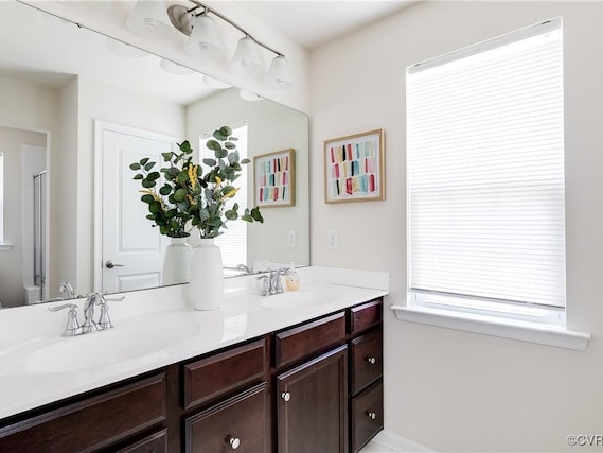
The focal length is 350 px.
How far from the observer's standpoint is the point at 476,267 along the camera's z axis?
5.52 feet

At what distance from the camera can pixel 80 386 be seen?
2.47 ft

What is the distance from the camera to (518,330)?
152 centimetres

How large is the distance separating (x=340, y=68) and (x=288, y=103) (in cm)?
38

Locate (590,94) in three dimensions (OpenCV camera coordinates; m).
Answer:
(1.14, -0.52, 1.39)

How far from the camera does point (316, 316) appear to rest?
1452 millimetres

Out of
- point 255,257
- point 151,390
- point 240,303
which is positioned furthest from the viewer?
point 255,257

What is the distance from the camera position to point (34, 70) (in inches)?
46.2

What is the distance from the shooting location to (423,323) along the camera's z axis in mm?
1800

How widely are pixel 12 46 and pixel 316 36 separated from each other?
5.05 feet

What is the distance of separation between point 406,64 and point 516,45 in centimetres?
50

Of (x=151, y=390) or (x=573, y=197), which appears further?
(x=573, y=197)

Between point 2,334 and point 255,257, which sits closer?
point 2,334

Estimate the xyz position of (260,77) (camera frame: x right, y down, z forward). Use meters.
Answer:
(-0.23, -0.83, 1.92)

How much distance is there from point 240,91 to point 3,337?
1436 mm

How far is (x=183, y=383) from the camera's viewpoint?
0.97m

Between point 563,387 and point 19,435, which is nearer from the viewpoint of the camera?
point 19,435

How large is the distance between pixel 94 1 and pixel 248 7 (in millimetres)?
798

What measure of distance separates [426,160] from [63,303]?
1.74 meters

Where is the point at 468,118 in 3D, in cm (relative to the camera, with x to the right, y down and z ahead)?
(82, -53, 171)

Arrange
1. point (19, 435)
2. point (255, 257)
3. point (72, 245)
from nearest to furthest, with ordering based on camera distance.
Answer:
point (19, 435)
point (72, 245)
point (255, 257)

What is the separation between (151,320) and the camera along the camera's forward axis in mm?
1277

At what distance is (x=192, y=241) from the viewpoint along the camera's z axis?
5.07 ft
